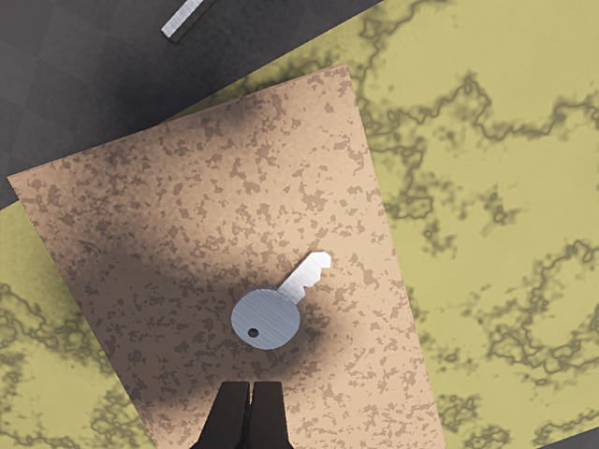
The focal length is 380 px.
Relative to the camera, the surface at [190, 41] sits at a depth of 16.4 cm.
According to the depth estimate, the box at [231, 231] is 12.8 cm from the camera.
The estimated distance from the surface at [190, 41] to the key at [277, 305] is 11.8 cm.
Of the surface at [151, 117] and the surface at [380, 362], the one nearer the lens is the surface at [380, 362].
